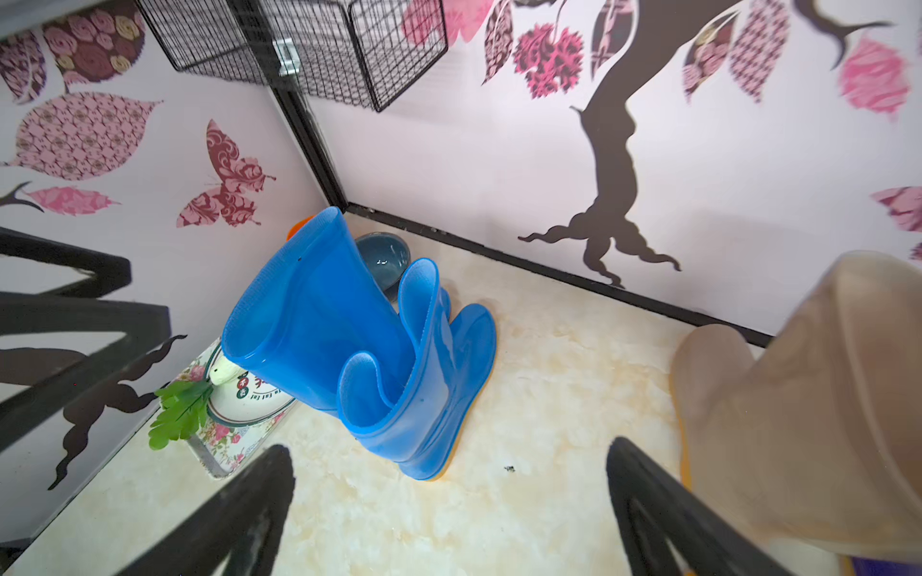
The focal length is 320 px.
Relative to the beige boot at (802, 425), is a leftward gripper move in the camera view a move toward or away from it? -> away from
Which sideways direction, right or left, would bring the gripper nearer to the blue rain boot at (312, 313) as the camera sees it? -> left
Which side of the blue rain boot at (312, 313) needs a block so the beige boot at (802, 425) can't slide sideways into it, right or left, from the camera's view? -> right
